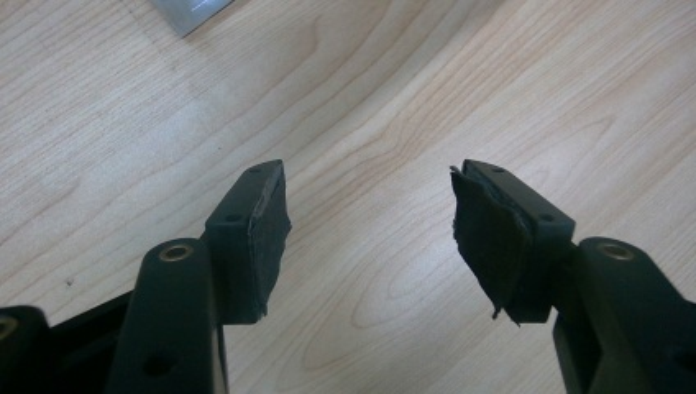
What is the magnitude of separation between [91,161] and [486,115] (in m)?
0.19

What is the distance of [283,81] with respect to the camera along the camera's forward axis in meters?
0.17

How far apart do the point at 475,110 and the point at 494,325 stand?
0.11 meters

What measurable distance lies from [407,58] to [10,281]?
20.9 centimetres

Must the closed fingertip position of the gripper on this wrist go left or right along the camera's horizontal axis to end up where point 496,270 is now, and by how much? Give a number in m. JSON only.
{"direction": "right", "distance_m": 0.031}

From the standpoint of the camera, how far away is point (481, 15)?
187mm

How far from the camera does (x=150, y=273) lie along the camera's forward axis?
0.07 metres

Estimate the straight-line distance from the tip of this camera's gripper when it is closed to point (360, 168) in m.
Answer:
0.07

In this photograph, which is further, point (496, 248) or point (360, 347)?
point (360, 347)

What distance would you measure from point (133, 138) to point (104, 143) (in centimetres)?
1.3

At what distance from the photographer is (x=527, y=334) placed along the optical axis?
6.96 inches

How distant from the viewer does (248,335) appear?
163mm

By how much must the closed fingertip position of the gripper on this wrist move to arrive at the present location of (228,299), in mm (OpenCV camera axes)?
(-32, 28, -27)

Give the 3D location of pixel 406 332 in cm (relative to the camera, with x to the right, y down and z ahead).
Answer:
(2.8, 6.5, 17.0)

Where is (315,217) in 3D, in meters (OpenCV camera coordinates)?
(-0.015, 0.010, 0.170)

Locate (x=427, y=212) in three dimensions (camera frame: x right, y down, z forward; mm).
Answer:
(39, 7, 176)

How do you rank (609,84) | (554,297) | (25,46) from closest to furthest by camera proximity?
(554,297) → (25,46) → (609,84)

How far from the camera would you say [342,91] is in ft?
0.58

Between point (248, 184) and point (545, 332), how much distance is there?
0.17 meters

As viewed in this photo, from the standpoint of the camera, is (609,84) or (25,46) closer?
(25,46)

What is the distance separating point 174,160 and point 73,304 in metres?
0.08

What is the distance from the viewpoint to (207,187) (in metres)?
0.17

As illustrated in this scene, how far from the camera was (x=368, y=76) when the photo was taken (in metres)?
0.18

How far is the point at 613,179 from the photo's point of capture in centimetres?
18.8

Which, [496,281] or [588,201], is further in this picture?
[588,201]

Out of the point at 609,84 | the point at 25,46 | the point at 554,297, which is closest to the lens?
the point at 554,297

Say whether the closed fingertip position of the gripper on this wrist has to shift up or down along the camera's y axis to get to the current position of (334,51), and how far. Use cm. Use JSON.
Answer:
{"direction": "up", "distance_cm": 6.8}
